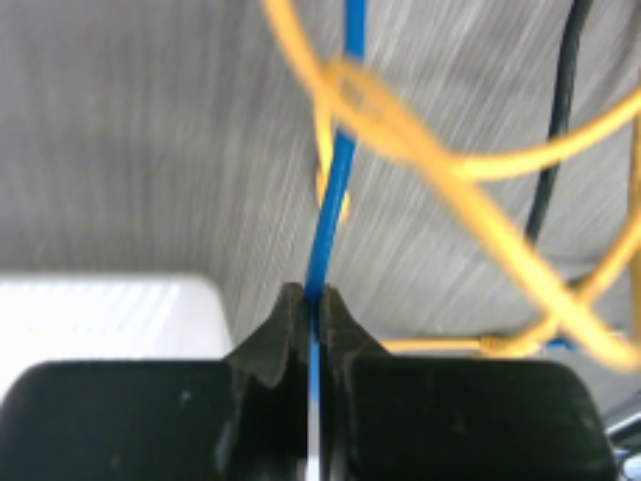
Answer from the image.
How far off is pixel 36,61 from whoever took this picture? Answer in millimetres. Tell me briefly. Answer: Pixel 36,61 sits about 154 mm away.
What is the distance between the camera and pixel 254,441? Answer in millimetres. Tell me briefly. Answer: I'd say 42 mm.
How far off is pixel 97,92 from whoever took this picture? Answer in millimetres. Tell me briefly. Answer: About 163 mm from the camera.
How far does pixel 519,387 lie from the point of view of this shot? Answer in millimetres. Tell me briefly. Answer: About 33 mm from the camera.
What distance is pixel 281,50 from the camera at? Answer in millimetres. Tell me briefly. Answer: The depth is 152 mm.
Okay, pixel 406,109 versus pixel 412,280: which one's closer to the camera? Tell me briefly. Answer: Pixel 406,109, I think.
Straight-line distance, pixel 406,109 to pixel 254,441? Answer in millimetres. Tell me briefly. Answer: The distance is about 156 mm.
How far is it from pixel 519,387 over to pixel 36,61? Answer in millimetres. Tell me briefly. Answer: They're about 196 mm apart.
